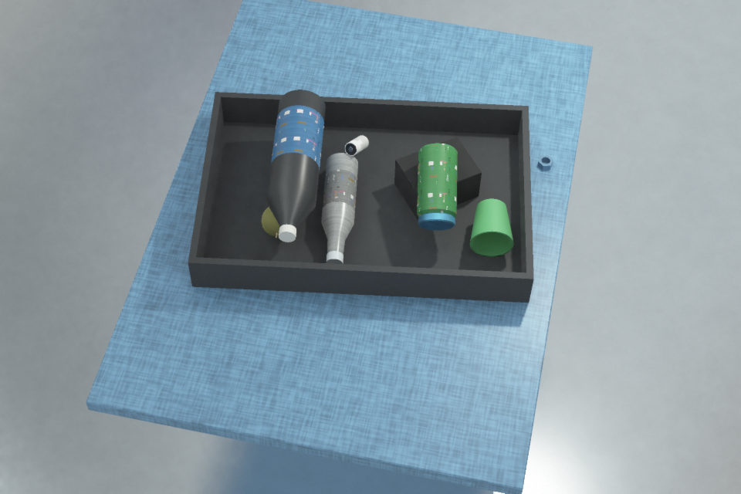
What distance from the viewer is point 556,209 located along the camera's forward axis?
240.6 cm

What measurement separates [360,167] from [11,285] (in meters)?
1.051

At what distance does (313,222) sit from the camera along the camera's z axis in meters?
2.377

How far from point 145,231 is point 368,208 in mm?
928

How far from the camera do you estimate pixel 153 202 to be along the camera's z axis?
320.0cm

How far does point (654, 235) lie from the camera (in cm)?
316.0

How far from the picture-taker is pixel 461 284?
224.7cm

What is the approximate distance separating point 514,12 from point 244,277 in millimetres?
1643

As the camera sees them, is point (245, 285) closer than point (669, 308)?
Yes

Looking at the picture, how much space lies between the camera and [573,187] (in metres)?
3.245

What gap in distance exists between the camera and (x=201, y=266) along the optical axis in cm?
224.1

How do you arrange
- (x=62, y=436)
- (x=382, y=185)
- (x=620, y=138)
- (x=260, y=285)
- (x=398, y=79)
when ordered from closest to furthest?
(x=260, y=285) < (x=382, y=185) < (x=398, y=79) < (x=62, y=436) < (x=620, y=138)

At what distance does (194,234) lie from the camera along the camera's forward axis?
2269 millimetres

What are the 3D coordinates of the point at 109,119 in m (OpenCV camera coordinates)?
(-0.680, -0.333, 3.357)

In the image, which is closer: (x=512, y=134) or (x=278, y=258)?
(x=278, y=258)

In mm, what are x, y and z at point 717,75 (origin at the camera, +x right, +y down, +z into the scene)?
(937, -464, 3476)

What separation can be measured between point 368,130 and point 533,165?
327 mm
